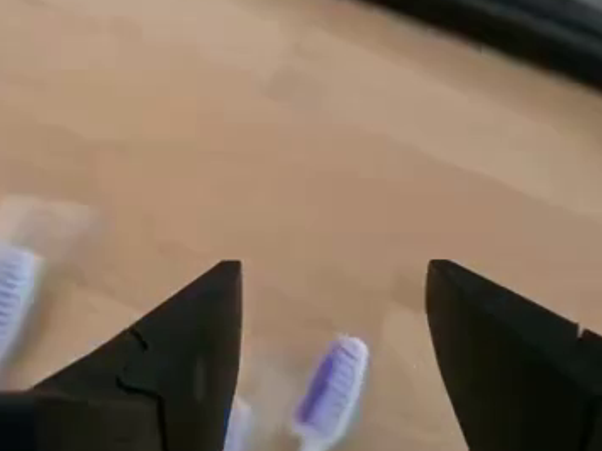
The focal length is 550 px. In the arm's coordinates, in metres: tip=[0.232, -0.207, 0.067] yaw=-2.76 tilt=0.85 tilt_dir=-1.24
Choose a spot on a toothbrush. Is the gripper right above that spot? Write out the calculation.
Toothbrush: at (329, 404)
Going straight down, the gripper lands at: (301, 352)
Error right in the image ~ 0.009 m
Error up in the image ~ -0.015 m
Image right, in the arm's axes = (cos(yaw), sin(yaw)) = (cos(-2.76), sin(-2.76)) = (-0.928, -0.372)
Image up, in the arm's axes = (-sin(yaw), cos(yaw)) = (0.372, -0.928)
Move = error right * image right + error up * image up = 0.009 * (-0.928, -0.372) + (-0.015) * (0.372, -0.928) = (-0.014, 0.011) m
New position = tip + move = (0.232, -0.207) + (-0.014, 0.011) = (0.218, -0.196) m
Distance to move = sqrt((-0.014)**2 + 0.011**2) = 0.018 m
Lined up (within 0.02 m)? 0.018 < 0.02, so yes
